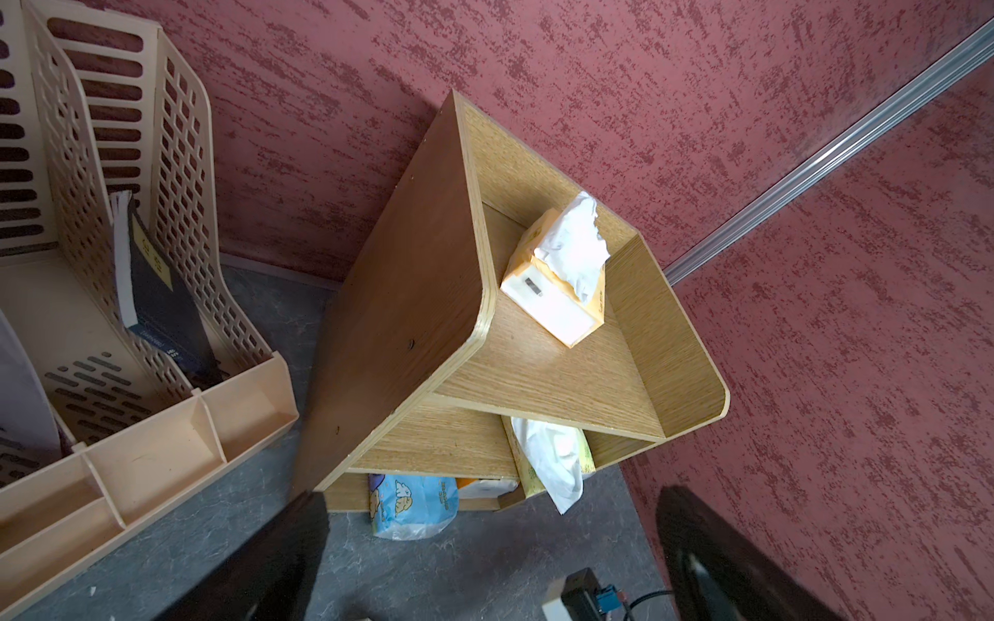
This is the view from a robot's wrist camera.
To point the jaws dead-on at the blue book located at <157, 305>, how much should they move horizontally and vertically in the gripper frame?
left by 31.7 centimetres and down by 5.7 centimetres
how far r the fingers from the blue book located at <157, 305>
39.6 centimetres
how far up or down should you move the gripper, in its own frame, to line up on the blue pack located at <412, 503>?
down by 32.0 centimetres
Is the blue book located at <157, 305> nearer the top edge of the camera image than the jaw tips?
yes
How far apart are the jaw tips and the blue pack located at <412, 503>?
40.6 centimetres
